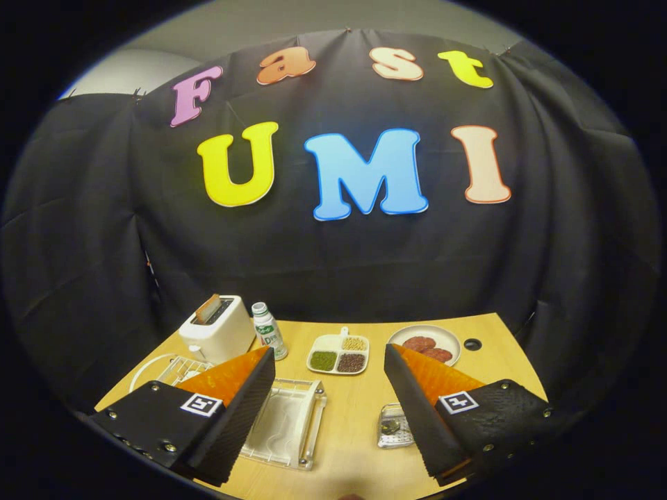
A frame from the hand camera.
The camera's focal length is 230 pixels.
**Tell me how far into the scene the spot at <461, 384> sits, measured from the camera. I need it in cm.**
7.7 cm

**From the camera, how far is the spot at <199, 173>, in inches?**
26.2 in

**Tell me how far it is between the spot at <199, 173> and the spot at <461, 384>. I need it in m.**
0.885 m

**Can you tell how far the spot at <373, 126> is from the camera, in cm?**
58.0 cm

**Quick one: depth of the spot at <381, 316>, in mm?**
760 mm

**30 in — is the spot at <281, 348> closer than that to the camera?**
Yes

